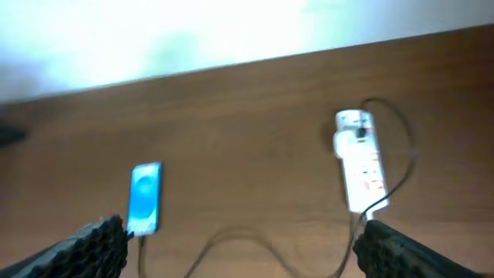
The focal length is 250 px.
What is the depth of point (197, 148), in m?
0.604
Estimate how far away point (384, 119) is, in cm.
53.4
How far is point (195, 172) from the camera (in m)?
0.579
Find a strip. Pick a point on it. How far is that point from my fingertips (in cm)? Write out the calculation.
Where the fingertips would meet: at (244, 230), depth ≈ 9.5 cm
Strip: at (360, 157), depth ≈ 48.6 cm
Ahead = object depth − fingertip depth = 48.6 − 9.5 = 39.1 cm
Right of the fingertips ≈ 22.4 cm
Down from the fingertips ≈ 0.4 cm
Distance = √(ahead² + right² + down²) = √(39.1² + 22.4² + 0.4²) = 45.1 cm
